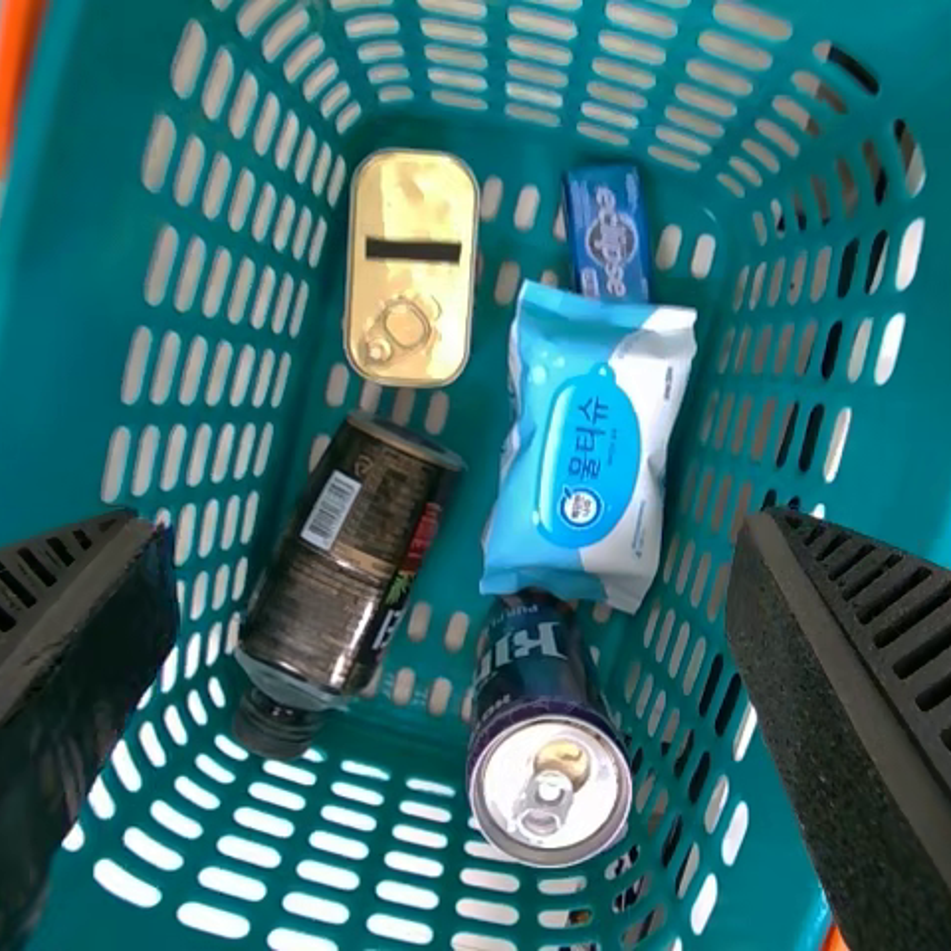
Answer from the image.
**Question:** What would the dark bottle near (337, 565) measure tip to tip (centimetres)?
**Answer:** ~16.6 centimetres

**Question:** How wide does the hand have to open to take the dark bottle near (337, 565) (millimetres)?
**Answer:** ~61 millimetres

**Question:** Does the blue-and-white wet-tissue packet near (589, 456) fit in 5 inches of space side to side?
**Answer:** Yes

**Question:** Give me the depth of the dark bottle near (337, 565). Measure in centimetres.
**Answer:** ~33.5 centimetres

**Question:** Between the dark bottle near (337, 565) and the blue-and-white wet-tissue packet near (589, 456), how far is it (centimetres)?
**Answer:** ~11.9 centimetres

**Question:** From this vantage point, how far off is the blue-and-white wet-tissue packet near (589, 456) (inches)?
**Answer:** ~13.4 inches

